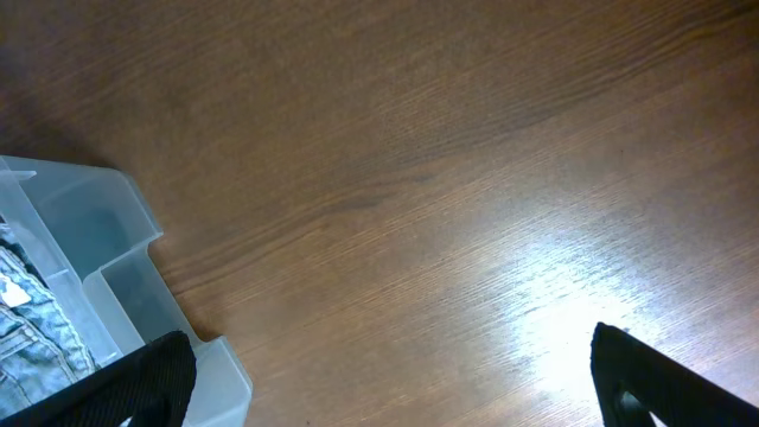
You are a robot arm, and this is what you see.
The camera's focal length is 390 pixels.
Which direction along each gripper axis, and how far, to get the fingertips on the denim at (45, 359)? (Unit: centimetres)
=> left by 20.7 centimetres, down by 11.2 centimetres, forward by 10.5 centimetres
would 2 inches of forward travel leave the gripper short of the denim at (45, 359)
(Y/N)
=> Y
